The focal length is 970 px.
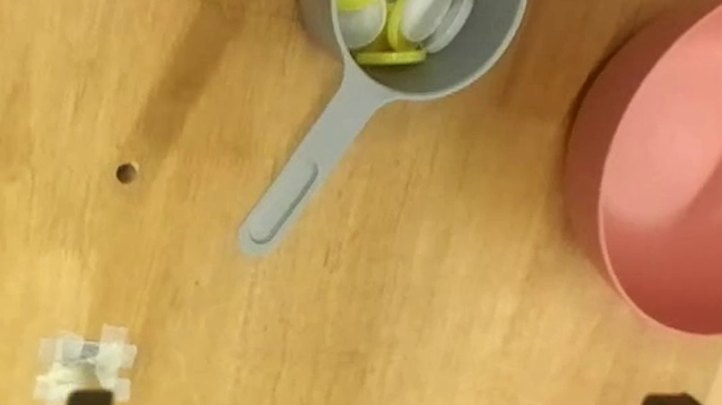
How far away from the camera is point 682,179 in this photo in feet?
1.848

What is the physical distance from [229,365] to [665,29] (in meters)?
0.260

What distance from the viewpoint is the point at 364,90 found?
0.408 metres

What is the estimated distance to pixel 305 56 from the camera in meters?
0.458

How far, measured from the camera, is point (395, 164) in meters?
0.493

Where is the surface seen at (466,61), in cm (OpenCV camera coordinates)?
(4.3, -5.9, 43.5)

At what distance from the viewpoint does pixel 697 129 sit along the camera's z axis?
1.829 ft

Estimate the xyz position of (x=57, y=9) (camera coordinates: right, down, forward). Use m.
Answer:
(-0.128, -0.082, 0.406)

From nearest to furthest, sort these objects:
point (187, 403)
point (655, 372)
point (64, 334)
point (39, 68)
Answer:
point (39, 68) < point (64, 334) < point (187, 403) < point (655, 372)

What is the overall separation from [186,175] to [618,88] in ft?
0.670

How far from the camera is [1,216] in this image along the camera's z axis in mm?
418

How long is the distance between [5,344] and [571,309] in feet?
1.011

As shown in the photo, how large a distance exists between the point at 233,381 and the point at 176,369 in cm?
3.2

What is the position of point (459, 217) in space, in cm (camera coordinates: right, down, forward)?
(4.8, 0.9, 51.6)

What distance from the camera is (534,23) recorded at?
1.645 ft

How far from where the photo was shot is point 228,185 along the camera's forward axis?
0.460 metres

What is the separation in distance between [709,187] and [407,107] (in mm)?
187

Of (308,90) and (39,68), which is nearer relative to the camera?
(39,68)

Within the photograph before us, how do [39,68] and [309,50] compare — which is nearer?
[39,68]

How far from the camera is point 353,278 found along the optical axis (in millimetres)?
501

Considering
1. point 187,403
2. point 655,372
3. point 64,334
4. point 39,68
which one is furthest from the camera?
point 655,372

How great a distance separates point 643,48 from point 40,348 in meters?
0.315
